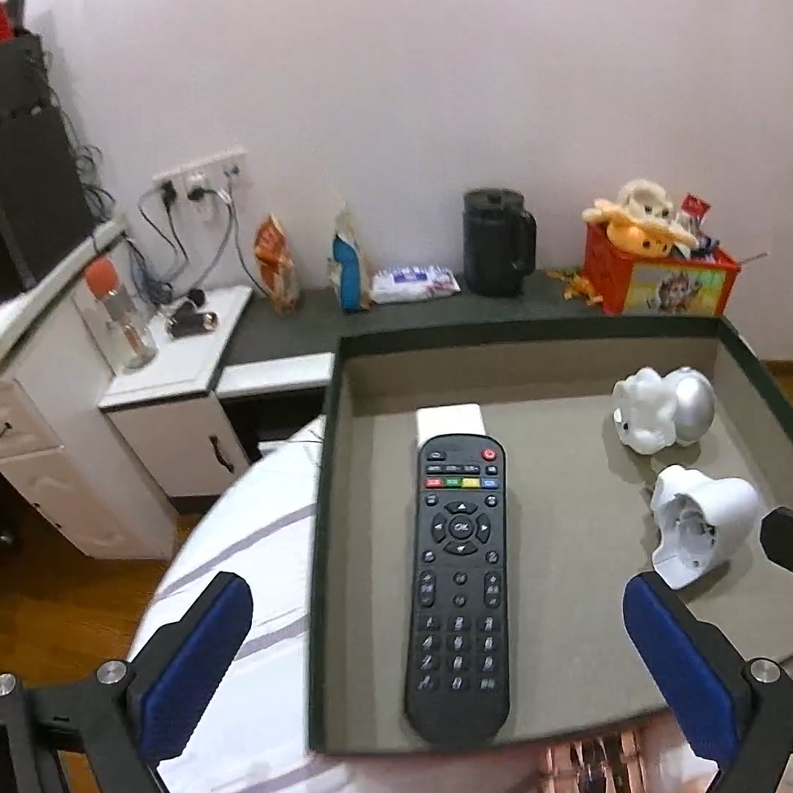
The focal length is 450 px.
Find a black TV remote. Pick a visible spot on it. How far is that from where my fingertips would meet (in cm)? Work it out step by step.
Where the fingertips would meet: pixel (433, 563), depth ≈ 13.1 cm
Black TV remote: pixel (458, 626), depth ≈ 18.3 cm
Ahead = object depth - fingertip depth = 18.3 - 13.1 = 5.2 cm
Right of the fingertips ≈ 1.1 cm
Down from the fingertips ≈ 4.3 cm
Straight-line distance = √(ahead² + right² + down²) = √(5.2² + 1.1² + 4.3²) = 6.8 cm
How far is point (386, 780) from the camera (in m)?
0.16
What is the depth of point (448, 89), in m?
0.72
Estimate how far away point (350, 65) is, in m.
0.66
